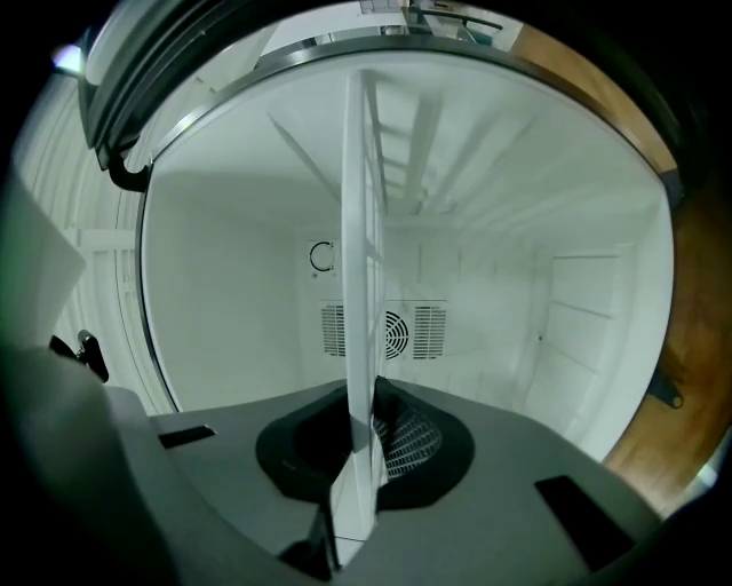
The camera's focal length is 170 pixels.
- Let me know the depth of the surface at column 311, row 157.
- 3.8 inches
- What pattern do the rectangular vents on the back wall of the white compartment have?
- Rows of narrow slots
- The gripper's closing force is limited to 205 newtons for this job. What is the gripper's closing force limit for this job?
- The closing force limit is 205 newtons.
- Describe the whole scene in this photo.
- A wide-angle camera looks into an empty white compartment that resembles the inside of a small fridge, with vents on its back wall. A white slatted panel stands upright in the middle, near the gray and black gripper at the bottom. Some wood-colored surface shows on the right.
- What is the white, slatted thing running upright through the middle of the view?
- A white slatted rack or panel
